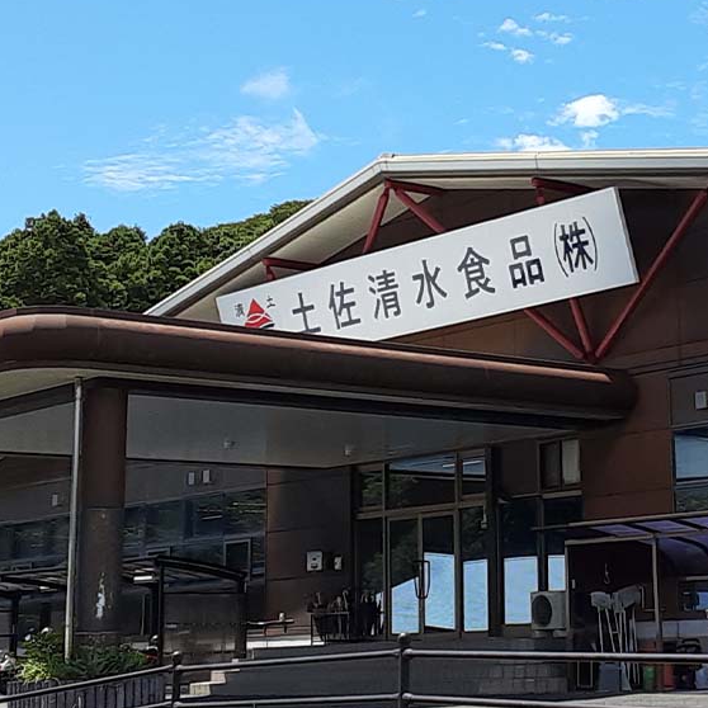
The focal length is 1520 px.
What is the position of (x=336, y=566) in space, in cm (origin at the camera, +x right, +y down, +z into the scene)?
(-33, 405, 2880)

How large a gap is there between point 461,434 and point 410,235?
4840mm

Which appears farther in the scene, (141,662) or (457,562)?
(457,562)

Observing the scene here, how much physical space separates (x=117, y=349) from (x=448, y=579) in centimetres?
1038

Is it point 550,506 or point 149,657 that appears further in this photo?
point 550,506

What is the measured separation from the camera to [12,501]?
1437 inches

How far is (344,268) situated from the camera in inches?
1086

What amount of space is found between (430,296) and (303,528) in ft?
19.7

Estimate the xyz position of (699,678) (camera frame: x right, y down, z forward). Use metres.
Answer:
(5.20, 4.88, 22.65)

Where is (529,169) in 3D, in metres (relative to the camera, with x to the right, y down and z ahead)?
(2.76, -2.89, 23.83)

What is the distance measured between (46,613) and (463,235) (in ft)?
45.1

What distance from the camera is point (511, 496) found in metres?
26.3

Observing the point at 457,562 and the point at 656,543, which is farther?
the point at 457,562

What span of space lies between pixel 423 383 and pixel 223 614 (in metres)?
8.62

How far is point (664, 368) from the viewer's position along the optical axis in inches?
941

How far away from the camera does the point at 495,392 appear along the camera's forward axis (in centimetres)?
2216

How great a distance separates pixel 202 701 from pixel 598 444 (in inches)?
504

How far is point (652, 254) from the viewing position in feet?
80.0

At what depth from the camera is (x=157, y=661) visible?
2431cm

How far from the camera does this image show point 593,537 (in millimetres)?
23993

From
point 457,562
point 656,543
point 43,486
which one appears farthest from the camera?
point 43,486

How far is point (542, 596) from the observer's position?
24.7m

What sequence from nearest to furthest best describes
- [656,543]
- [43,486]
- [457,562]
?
1. [656,543]
2. [457,562]
3. [43,486]
